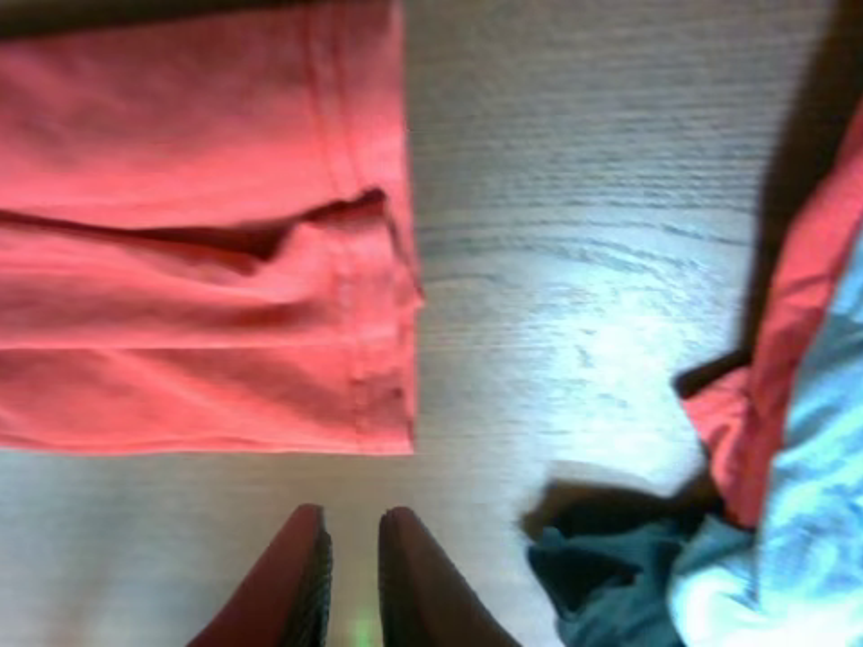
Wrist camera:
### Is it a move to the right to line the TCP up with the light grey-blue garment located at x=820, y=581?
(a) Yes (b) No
a

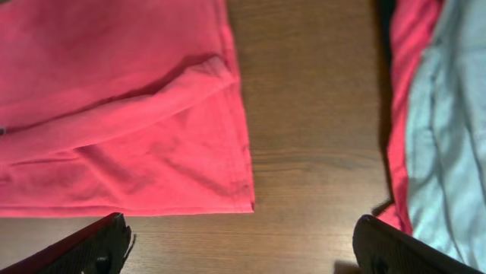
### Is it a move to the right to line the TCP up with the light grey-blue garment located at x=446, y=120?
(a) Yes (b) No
a

